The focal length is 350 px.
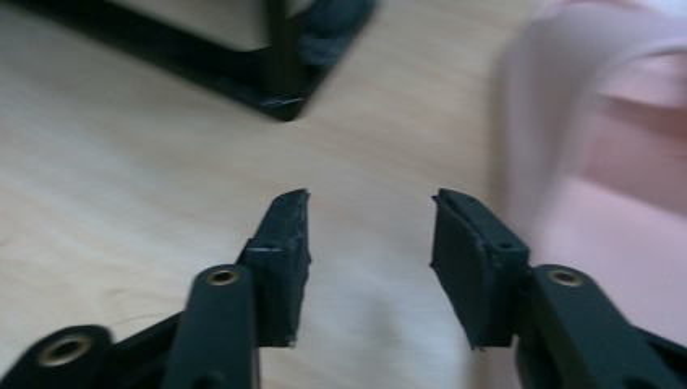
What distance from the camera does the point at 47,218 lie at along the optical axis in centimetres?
15.6

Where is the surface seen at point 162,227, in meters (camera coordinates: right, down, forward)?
(-0.080, 0.015, 0.156)

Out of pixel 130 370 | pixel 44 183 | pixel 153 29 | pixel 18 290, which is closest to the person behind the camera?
pixel 130 370

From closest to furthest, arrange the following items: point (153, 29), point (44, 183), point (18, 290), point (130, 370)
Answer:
1. point (130, 370)
2. point (18, 290)
3. point (44, 183)
4. point (153, 29)

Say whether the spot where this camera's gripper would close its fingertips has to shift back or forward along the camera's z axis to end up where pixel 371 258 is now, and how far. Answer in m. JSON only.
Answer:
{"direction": "forward", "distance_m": 0.043}

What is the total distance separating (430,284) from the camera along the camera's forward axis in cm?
15.1

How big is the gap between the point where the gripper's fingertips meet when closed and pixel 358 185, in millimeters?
62

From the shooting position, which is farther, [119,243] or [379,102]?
[379,102]

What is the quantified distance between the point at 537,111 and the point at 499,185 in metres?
0.039

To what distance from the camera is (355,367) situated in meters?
0.133

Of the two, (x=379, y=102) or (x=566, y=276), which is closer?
(x=566, y=276)

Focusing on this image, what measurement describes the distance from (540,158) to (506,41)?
12.7 cm

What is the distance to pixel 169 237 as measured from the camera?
15.4cm

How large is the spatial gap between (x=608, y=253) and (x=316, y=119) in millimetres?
155

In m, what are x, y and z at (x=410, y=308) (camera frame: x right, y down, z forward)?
(0.028, 0.047, 0.145)

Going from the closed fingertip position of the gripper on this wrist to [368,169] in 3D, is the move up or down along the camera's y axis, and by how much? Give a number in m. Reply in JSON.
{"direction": "up", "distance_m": 0.019}

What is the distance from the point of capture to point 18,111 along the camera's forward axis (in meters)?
0.184

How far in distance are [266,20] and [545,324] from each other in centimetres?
15.0

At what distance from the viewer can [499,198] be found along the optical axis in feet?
0.572

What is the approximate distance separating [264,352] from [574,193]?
162mm

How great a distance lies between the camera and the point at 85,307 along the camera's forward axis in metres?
0.138

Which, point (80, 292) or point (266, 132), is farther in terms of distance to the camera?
point (266, 132)

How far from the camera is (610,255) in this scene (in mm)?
159

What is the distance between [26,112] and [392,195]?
0.196 meters

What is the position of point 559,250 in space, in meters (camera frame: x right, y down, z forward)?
(0.098, 0.026, 0.159)

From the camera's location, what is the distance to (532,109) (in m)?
0.171

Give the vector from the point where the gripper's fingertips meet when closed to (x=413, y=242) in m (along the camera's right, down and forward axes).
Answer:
(0.023, 0.015, 0.048)
